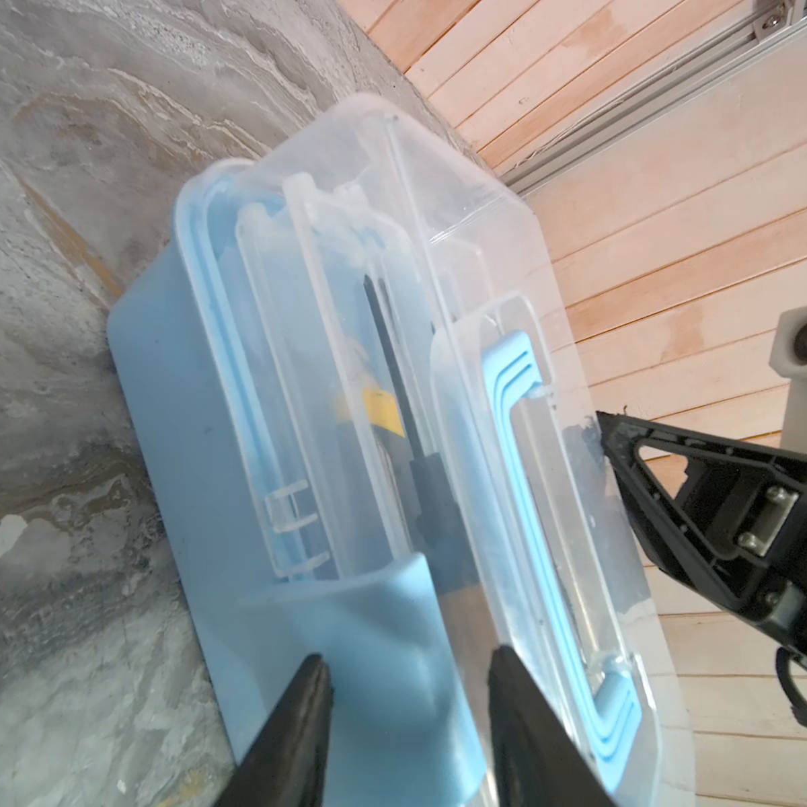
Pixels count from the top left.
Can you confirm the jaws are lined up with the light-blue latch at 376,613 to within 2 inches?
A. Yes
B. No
A.

